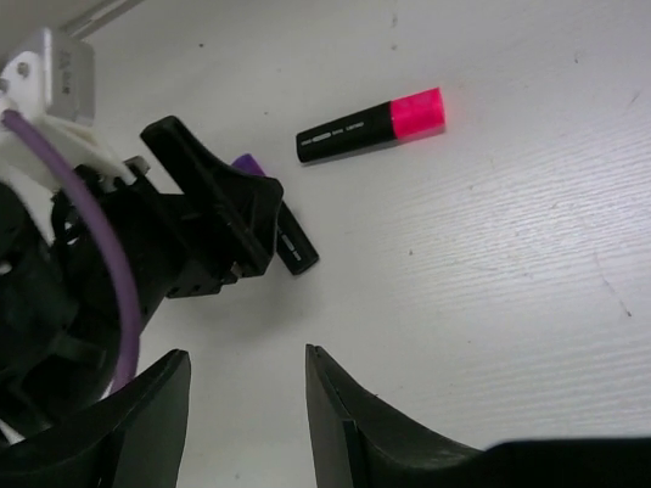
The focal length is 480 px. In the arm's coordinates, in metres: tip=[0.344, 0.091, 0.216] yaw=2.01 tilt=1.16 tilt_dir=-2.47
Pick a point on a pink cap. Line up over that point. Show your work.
Pink cap: pixel (420, 112)
Going straight down, the gripper lands at: (397, 382)
Offset right in the image ≈ 0.034 m
Offset up in the image ≈ 0.172 m
Image right, in the arm's axes = (cos(yaw), sin(yaw)) = (cos(2.01), sin(2.01)) = (-0.425, 0.905)
Image up, in the arm's axes = (-sin(yaw), cos(yaw)) = (-0.905, -0.425)
Move = offset right * image right + offset up * image up = 0.034 * (-0.425, 0.905) + 0.172 * (-0.905, -0.425) = (-0.170, -0.042) m
New position = tip + move = (0.344, 0.091) + (-0.170, -0.042) = (0.174, 0.049) m
Length of the move = sqrt((-0.170)^2 + (-0.042)^2) = 0.175 m
Lined up already (within 0.02 m)? 0.175 >= 0.02, so no
